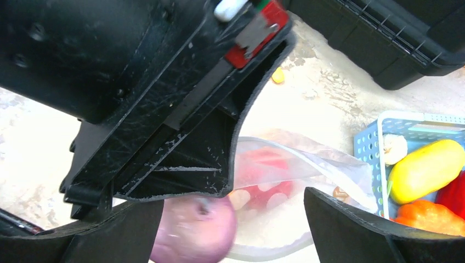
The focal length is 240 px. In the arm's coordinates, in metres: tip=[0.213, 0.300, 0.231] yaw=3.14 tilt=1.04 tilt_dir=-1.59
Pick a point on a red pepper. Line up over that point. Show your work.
Red pepper: at (451, 194)
Spot straight below the gripper: (232, 193)
Gap right in the image ≈ 0.321 m
Gap up in the image ≈ 0.008 m
Image right, in the arm's axes = (cos(yaw), sin(yaw)) = (cos(3.14), sin(3.14)) = (-1.000, 0.002)
Image up, in the arm's axes = (-sin(yaw), cos(yaw)) = (-0.002, -1.000)
Move = gap right × image right + gap up × image up = 0.321 × (-1.000, 0.002) + 0.008 × (-0.002, -1.000) = (-0.321, -0.007) m
Target = tip + move = (0.213, 0.300) + (-0.321, -0.007) = (-0.108, 0.293) m
Length of the move = √((-0.321)² + (-0.007)²) = 0.321 m
Lined up before moving (within 0.02 m)? 0.321 ≥ 0.02, so no
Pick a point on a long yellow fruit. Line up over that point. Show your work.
Long yellow fruit: at (428, 168)
Spot straight below the gripper: (232, 193)
Gap right in the image ≈ 0.277 m
Gap up in the image ≈ 0.041 m
Image right, in the arm's axes = (cos(yaw), sin(yaw)) = (cos(3.14), sin(3.14)) = (-1.000, 0.002)
Image up, in the arm's axes = (-sin(yaw), cos(yaw)) = (-0.002, -1.000)
Move = gap right × image right + gap up × image up = 0.277 × (-1.000, 0.002) + 0.041 × (-0.002, -1.000) = (-0.277, -0.040) m
Target = tip + move = (0.213, 0.300) + (-0.277, -0.040) = (-0.064, 0.260) m
Length of the move = √((-0.277)² + (-0.040)²) = 0.280 m
Lined up before moving (within 0.02 m)? 0.280 ≥ 0.02, so no
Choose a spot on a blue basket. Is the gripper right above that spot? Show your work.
Blue basket: at (423, 128)
Spot straight below the gripper: (232, 193)
Gap right in the image ≈ 0.281 m
Gap up in the image ≈ 0.099 m
Image right, in the arm's axes = (cos(yaw), sin(yaw)) = (cos(3.14), sin(3.14)) = (-1.000, 0.002)
Image up, in the arm's axes = (-sin(yaw), cos(yaw)) = (-0.002, -1.000)
Move = gap right × image right + gap up × image up = 0.281 × (-1.000, 0.002) + 0.099 × (-0.002, -1.000) = (-0.281, -0.098) m
Target = tip + move = (0.213, 0.300) + (-0.281, -0.098) = (-0.068, 0.202) m
Length of the move = √((-0.281)² + (-0.098)²) = 0.298 m
Lined up (within 0.02 m)? 0.298 ≥ 0.02, so no
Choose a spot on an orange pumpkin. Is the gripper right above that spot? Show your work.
Orange pumpkin: at (423, 215)
Spot straight below the gripper: (232, 193)
Gap right in the image ≈ 0.257 m
Gap up in the image ≈ -0.020 m
Image right, in the arm's axes = (cos(yaw), sin(yaw)) = (cos(3.14), sin(3.14)) = (-1.000, 0.002)
Image up, in the arm's axes = (-sin(yaw), cos(yaw)) = (-0.002, -1.000)
Move = gap right × image right + gap up × image up = 0.257 × (-1.000, 0.002) + (-0.020) × (-0.002, -1.000) = (-0.257, 0.021) m
Target = tip + move = (0.213, 0.300) + (-0.257, 0.021) = (-0.044, 0.321) m
Length of the move = √((-0.257)² + 0.021²) = 0.258 m
Lined up (within 0.02 m)? 0.258 ≥ 0.02, so no
